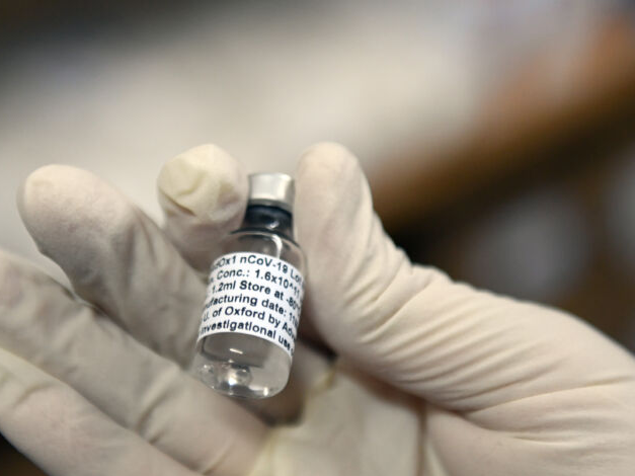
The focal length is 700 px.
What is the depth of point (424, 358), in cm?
12.0
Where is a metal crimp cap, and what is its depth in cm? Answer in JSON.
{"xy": [271, 190], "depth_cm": 11.8}
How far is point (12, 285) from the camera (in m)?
0.11
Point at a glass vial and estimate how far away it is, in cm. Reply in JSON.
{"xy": [253, 297], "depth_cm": 10.8}
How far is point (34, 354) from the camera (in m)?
0.12
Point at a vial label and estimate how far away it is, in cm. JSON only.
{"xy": [253, 298], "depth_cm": 10.7}
